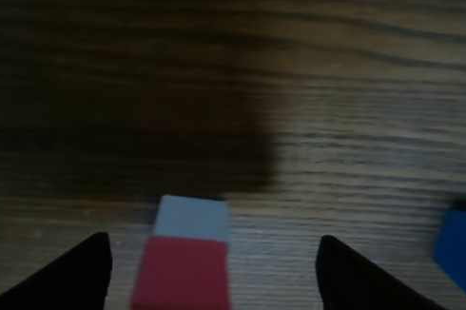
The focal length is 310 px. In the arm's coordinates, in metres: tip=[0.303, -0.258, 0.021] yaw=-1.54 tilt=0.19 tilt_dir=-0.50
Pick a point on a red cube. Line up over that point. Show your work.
Red cube: at (182, 272)
Where the gripper would land: (210, 253)
Offset right in the picture ≈ -0.008 m
Offset up in the picture ≈ 0.001 m
Picture right, in the arm's axes = (cos(yaw), sin(yaw)) = (cos(-1.54), sin(-1.54)) = (0.031, -1.000)
Picture up, in the arm's axes = (-sin(yaw), cos(yaw)) = (1.000, 0.031)
Move = offset right × picture right + offset up × picture up = -0.008 × (0.031, -1.000) + 0.001 × (1.000, 0.031) = (0.001, 0.008) m
Goal = tip + move = (0.303, -0.258) + (0.001, 0.008) = (0.304, -0.250) m
Length of the move = √(0.001² + 0.008²) = 0.008 m
Lined up before moving (within 0.02 m)? 0.008 < 0.02, so yes
